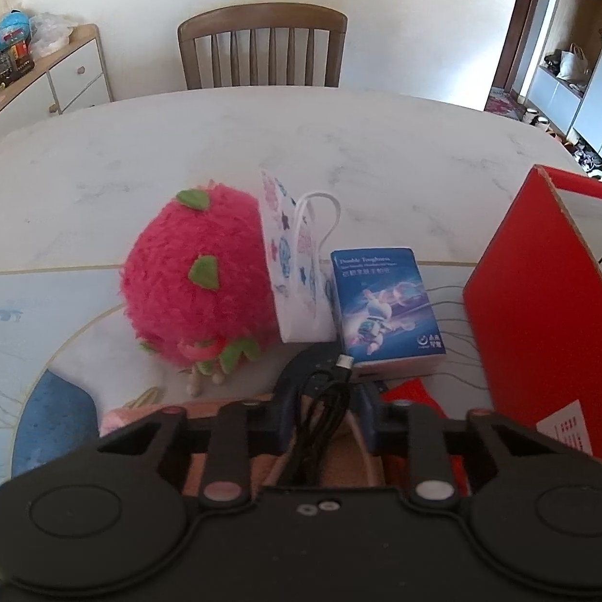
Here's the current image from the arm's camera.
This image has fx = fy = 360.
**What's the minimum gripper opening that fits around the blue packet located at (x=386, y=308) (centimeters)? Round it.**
~5 centimeters

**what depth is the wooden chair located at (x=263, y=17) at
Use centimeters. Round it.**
~70 centimeters

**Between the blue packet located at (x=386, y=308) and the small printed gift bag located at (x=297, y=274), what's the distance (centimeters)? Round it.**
~6 centimeters

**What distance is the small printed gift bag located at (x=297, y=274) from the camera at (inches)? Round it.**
~6 inches

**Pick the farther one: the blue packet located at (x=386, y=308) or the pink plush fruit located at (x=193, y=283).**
the blue packet

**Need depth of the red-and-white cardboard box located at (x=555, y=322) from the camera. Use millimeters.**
~129 millimeters

